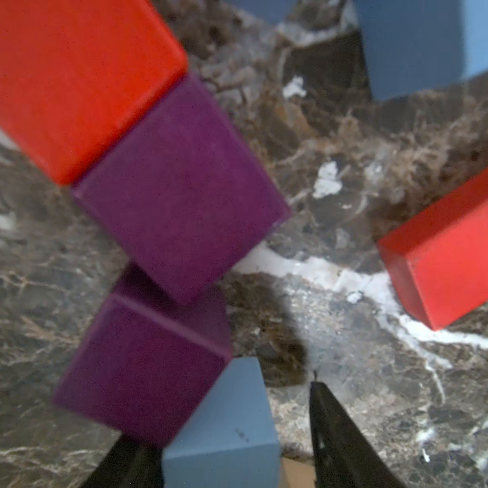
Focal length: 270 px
> Hey, how wide's the purple cube at [181, 194]?
28 mm.
> So how far away from us is the purple cube at [181, 194] in this picture?
48 mm.
